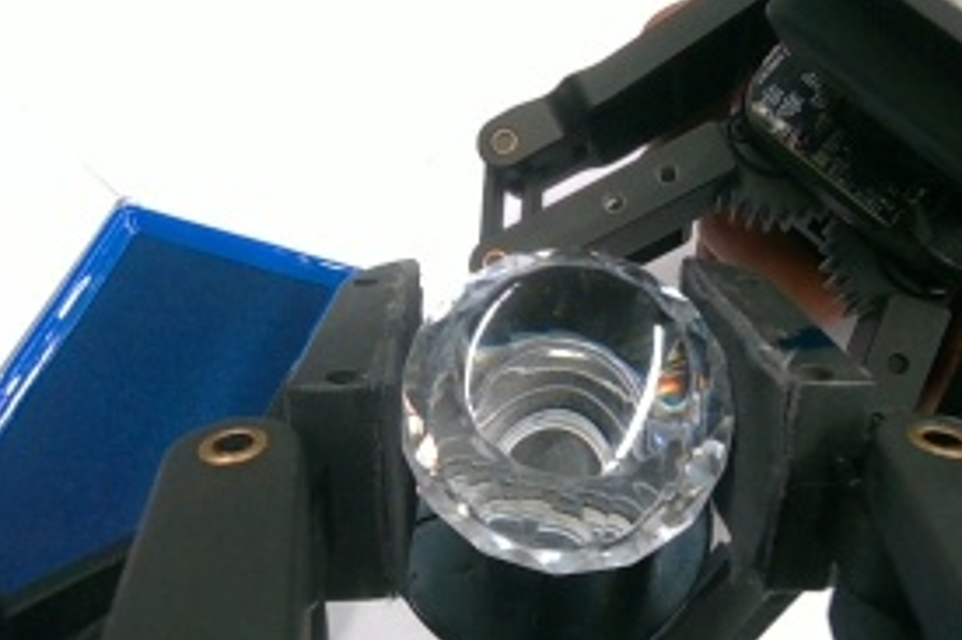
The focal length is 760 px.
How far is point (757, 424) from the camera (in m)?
0.085
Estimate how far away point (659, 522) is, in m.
0.087
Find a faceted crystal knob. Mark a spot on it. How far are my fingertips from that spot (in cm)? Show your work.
Where the fingertips would meet: pixel (545, 342), depth ≈ 10.8 cm
Faceted crystal knob: pixel (564, 375), depth ≈ 10.0 cm
Forward = object depth - fingertip depth = 10.0 - 10.8 = -0.8 cm
Right of the fingertips ≈ 0.2 cm
Down from the fingertips ≈ 0.5 cm
Distance = √(forward² + right² + down²) = √((-0.8)² + 0.2² + 0.5²) = 1.0 cm
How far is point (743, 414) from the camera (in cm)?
8.9
